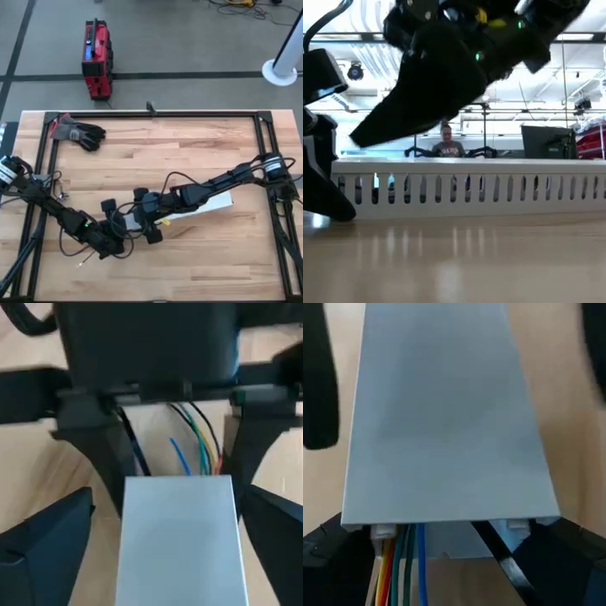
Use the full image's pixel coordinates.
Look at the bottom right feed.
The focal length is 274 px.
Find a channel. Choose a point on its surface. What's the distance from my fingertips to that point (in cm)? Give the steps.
Where the fingertips would meet: pixel (442, 504), depth: about 11.0 cm
Channel: pixel (441, 412), depth: about 9.2 cm
Ahead = object depth - fingertip depth = 9.2 - 11.0 = -1.8 cm
Right of the fingertips: about -0.2 cm
Down from the fingertips: about -3.4 cm
Total distance = sqrt(ahead^2 + right^2 + down^2) = sqrt((-1.8)^2 + (-0.2)^2 + (-3.4)^2) = 3.9 cm
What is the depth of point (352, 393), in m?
0.177
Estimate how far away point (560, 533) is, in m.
0.071
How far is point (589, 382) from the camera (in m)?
0.159
